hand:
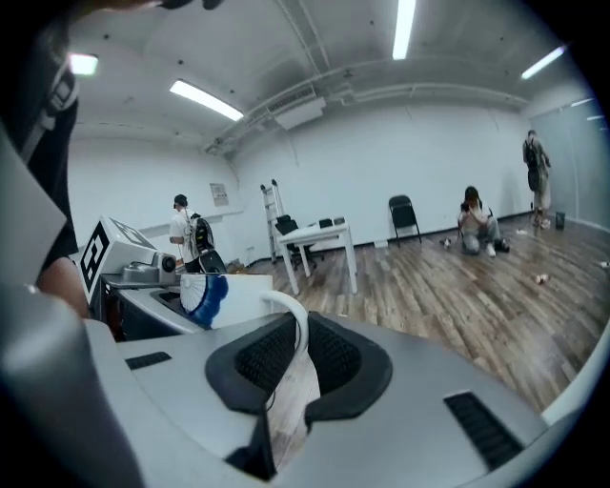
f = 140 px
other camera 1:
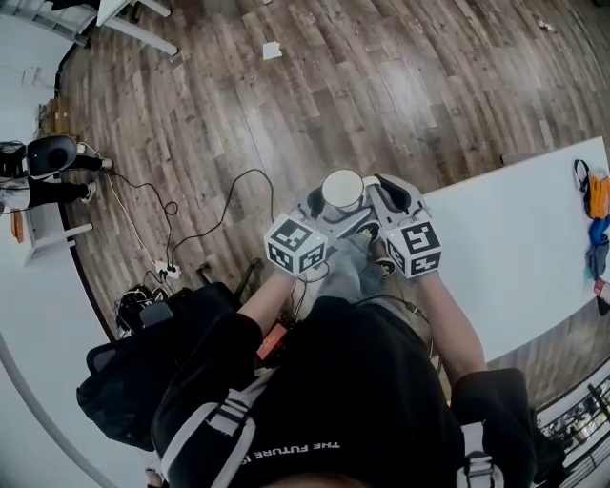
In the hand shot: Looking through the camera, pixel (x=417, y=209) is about 8.0 feet away.
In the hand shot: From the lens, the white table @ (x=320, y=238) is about 5.0 feet away.
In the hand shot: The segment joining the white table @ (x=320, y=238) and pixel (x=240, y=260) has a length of 8.9 feet.
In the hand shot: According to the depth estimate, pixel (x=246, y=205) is 12.3 feet from the camera.
